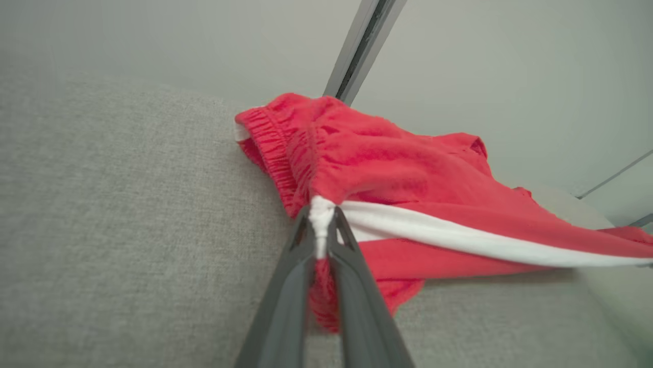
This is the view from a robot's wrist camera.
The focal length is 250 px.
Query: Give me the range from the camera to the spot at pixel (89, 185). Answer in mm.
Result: Approximately 115 mm.
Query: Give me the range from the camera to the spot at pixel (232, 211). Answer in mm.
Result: Approximately 137 mm.
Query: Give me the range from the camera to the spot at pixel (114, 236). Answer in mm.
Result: Approximately 105 mm.
